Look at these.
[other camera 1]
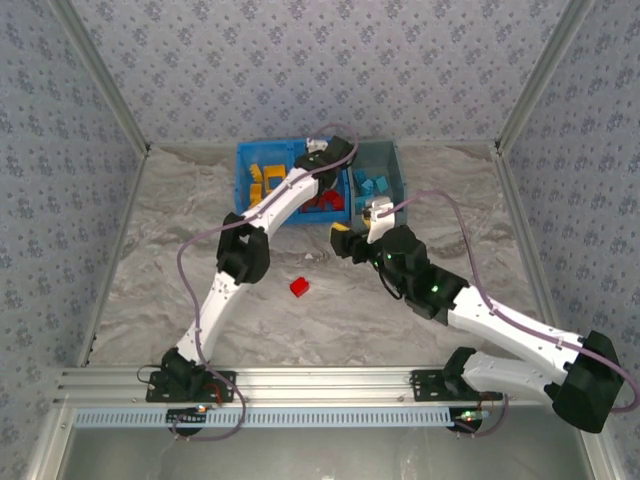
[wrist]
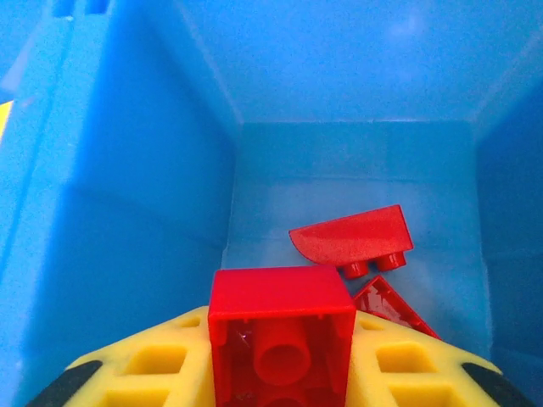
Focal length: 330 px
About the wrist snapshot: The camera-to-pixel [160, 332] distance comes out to 0.07 m.
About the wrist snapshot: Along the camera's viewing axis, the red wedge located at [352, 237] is 0.14 m out.
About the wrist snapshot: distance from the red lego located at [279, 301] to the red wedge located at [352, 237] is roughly 0.07 m
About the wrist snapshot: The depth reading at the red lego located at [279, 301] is 0.07 m.
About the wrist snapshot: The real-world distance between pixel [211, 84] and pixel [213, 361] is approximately 0.12 m.
